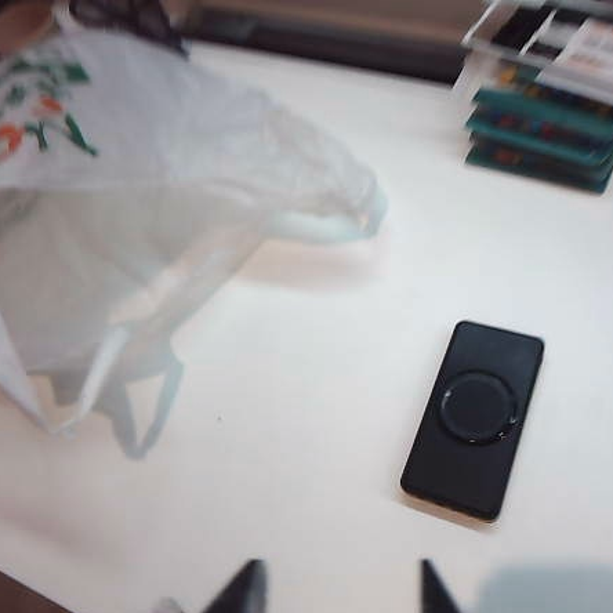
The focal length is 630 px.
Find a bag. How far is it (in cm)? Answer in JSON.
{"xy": [122, 176], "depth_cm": 48.6}
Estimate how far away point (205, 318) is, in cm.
54.2
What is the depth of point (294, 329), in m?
0.52
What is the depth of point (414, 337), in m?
0.50
